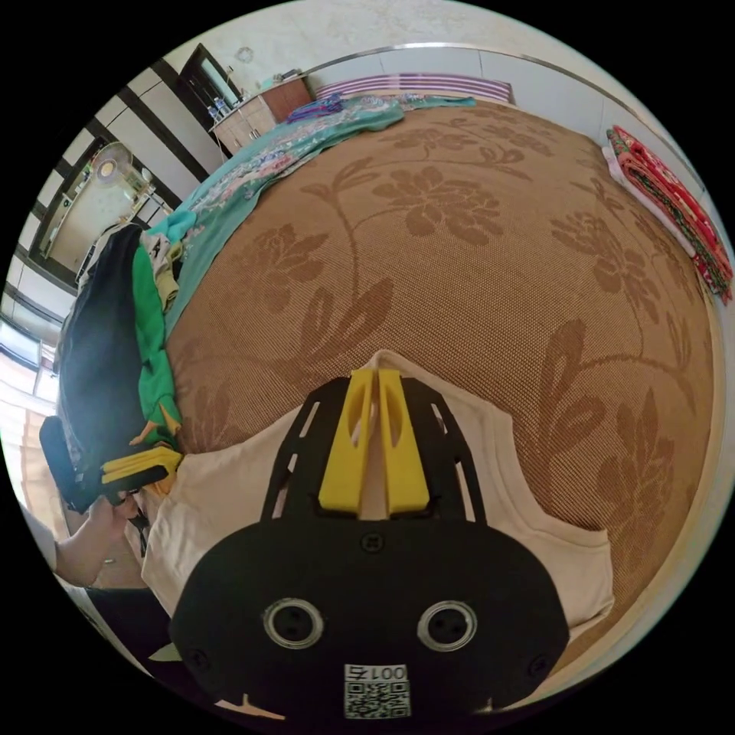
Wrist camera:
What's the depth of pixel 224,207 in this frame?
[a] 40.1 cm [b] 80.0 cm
a
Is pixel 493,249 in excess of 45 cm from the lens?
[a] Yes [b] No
b
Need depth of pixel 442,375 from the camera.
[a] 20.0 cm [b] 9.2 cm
a
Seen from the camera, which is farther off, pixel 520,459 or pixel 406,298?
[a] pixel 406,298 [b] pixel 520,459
a
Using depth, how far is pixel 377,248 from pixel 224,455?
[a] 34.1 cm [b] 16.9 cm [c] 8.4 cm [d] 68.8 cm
a
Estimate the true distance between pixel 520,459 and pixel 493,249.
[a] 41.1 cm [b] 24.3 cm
b
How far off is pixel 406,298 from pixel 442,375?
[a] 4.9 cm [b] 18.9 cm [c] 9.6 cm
c
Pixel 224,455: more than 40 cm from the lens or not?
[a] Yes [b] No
b
